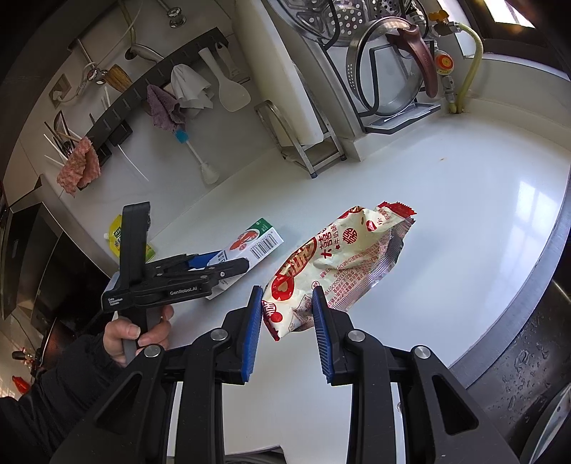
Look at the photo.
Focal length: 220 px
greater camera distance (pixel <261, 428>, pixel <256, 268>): Pixel <256, 268>
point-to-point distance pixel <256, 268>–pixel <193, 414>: 25.7 centimetres
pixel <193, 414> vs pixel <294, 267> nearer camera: Pixel <193, 414>
